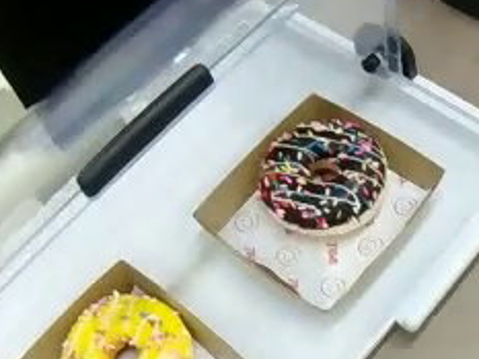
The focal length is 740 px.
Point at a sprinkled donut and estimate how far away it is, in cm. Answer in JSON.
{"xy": [323, 171], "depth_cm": 55.1}
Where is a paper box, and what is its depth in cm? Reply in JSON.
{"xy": [323, 269], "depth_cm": 54.1}
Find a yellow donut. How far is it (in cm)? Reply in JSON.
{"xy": [126, 321], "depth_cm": 50.4}
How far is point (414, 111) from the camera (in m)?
0.59
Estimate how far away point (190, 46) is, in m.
0.41
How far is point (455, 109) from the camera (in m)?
0.57
